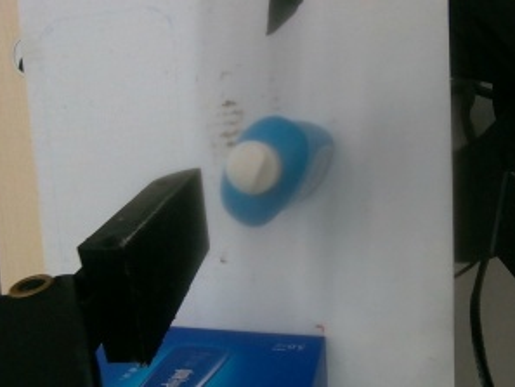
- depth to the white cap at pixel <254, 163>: 8.7 inches
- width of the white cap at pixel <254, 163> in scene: 1.3 inches
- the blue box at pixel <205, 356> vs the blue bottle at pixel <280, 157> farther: the blue box
